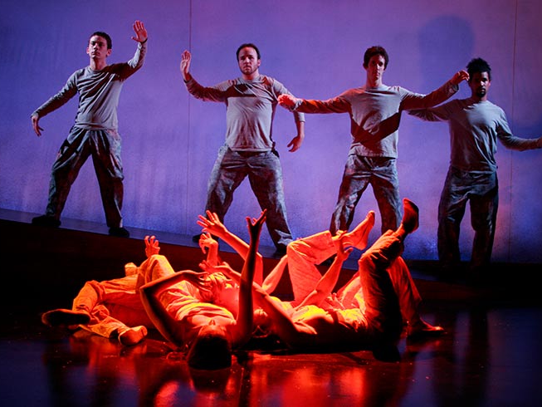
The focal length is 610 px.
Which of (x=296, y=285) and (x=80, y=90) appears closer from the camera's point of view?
(x=296, y=285)

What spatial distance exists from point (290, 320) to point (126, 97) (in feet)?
15.5

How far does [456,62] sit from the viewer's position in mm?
7045

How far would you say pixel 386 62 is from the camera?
5.58 metres

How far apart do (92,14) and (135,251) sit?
3.43m

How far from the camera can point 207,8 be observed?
7112 mm

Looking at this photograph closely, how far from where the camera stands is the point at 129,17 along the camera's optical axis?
7.14 metres

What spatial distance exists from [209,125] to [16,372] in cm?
458

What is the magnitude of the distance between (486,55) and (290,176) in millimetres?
2673

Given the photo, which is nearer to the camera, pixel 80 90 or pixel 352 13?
pixel 80 90

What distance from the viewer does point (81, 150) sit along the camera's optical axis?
5.37 metres

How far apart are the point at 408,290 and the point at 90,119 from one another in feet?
10.8

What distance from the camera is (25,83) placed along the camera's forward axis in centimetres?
712

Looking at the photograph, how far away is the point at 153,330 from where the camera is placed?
391 cm

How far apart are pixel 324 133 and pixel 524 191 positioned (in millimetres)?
2425

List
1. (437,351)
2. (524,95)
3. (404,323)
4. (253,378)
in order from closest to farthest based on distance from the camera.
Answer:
(253,378), (437,351), (404,323), (524,95)

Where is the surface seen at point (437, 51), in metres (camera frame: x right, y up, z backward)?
(1.94, 1.77, -7.04)

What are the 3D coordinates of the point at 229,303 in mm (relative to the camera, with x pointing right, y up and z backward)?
(-238, -574, -3498)

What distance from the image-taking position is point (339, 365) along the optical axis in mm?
3023

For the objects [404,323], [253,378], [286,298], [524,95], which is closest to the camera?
[253,378]

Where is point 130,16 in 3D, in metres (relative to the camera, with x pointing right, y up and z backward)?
(-1.64, 2.19, -7.14)

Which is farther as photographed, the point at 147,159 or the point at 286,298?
the point at 147,159

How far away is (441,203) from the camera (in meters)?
5.69
